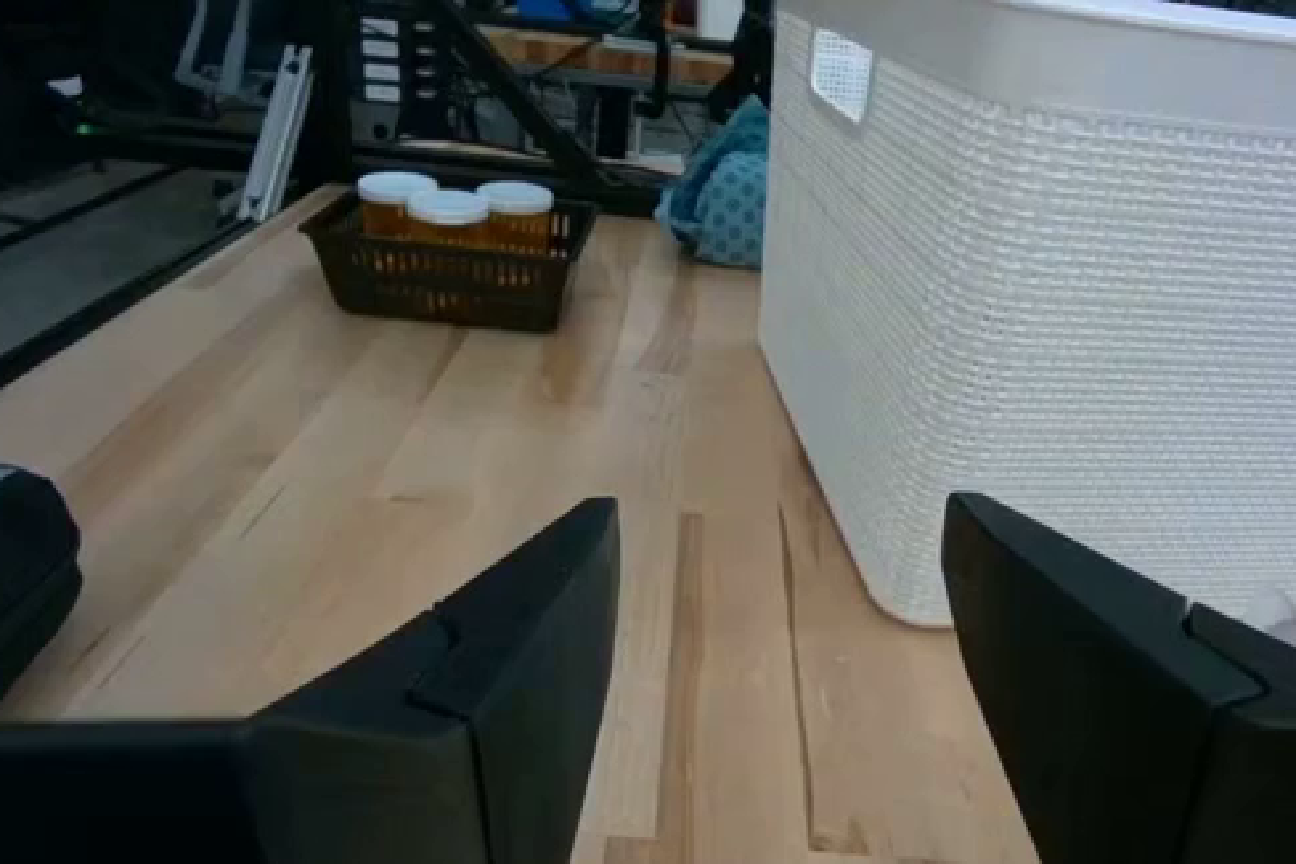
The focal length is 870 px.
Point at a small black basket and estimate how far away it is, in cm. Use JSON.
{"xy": [491, 284], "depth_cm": 48.5}
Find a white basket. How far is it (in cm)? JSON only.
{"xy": [1167, 266], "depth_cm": 24.8}
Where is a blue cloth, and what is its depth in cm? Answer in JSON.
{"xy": [708, 213], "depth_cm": 62.9}
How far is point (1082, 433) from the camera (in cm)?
26.9
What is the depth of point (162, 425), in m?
0.388
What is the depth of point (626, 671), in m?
0.299
